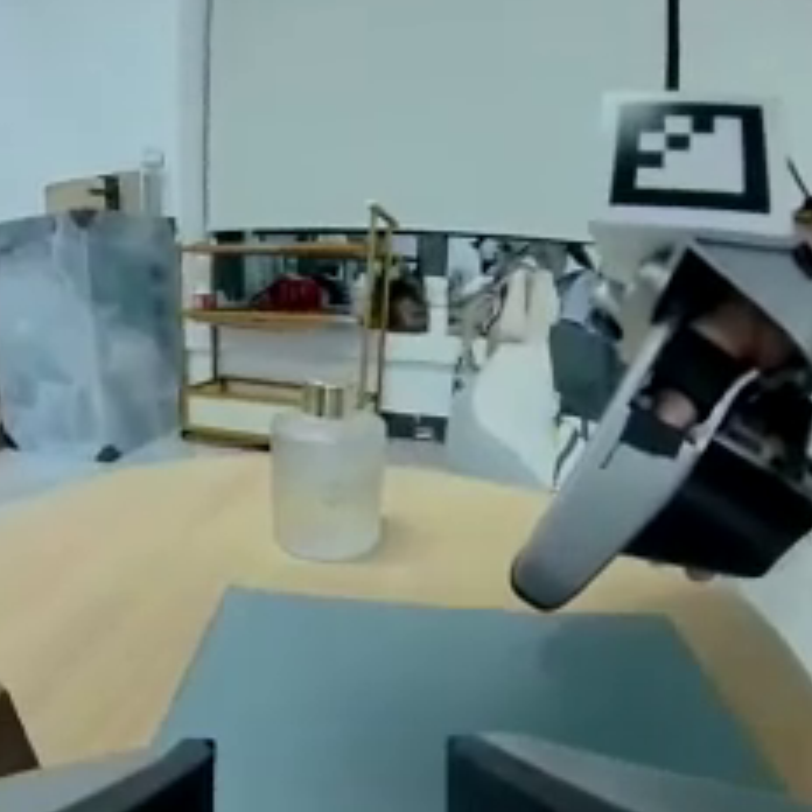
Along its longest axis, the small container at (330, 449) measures 99 mm.
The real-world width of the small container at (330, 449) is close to 61 mm.
